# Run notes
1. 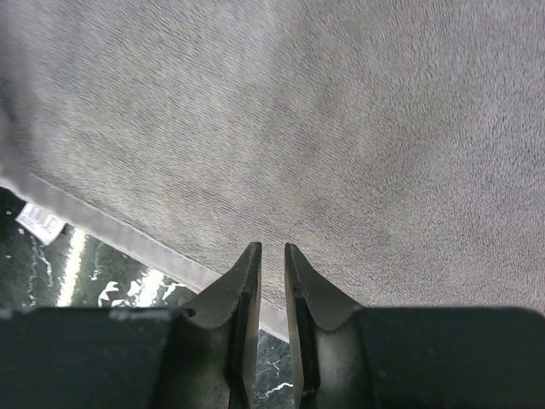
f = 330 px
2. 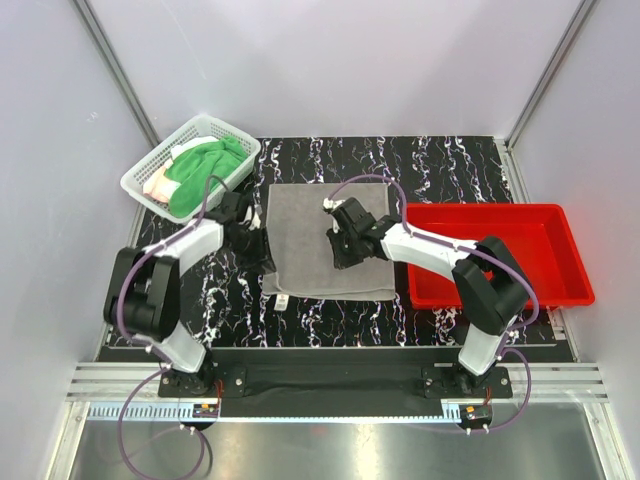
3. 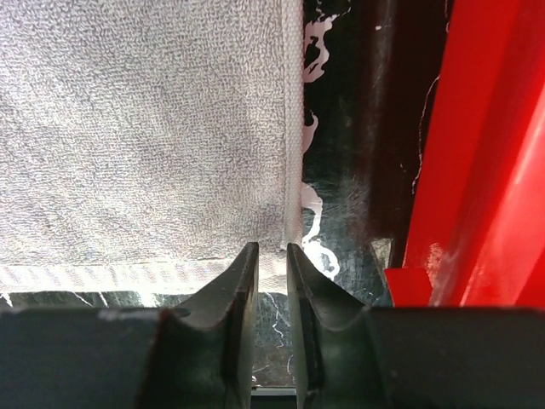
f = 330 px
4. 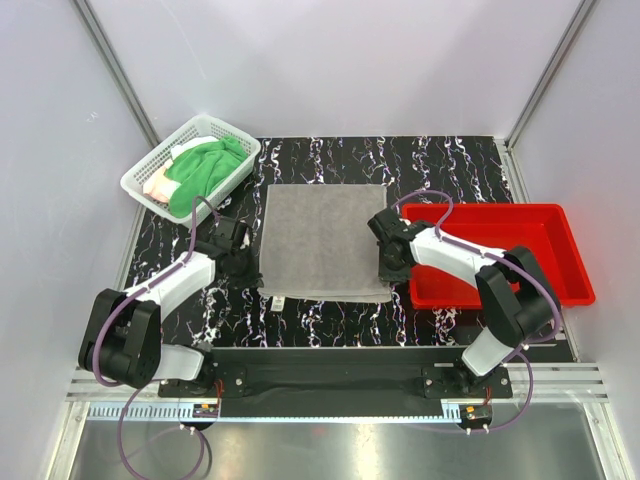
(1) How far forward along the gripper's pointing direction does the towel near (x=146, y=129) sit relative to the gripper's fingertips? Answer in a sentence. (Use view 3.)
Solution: The approach depth from the fingertips to the towel near (x=146, y=129) is about 1.0 inches.
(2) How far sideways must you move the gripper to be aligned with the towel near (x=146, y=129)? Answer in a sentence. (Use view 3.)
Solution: The horizontal offset in the image from the tool tip to the towel near (x=146, y=129) is 1.9 inches left.
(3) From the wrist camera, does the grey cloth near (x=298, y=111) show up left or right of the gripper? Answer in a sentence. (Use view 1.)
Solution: Relative to my fingers, the grey cloth near (x=298, y=111) is on my right.
